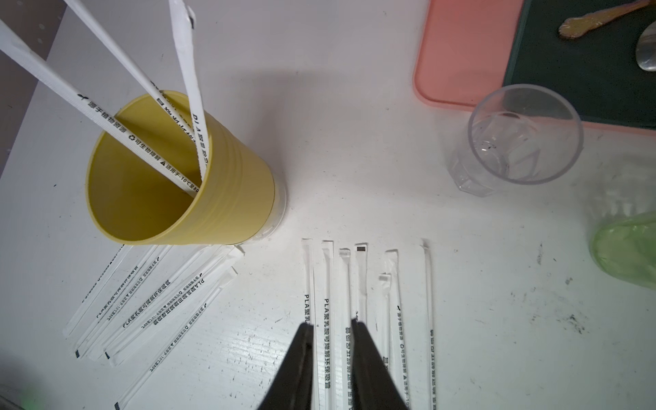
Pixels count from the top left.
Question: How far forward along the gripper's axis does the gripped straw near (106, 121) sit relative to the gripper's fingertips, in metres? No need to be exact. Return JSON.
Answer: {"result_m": 0.12}

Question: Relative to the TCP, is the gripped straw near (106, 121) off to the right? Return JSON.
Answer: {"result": false}

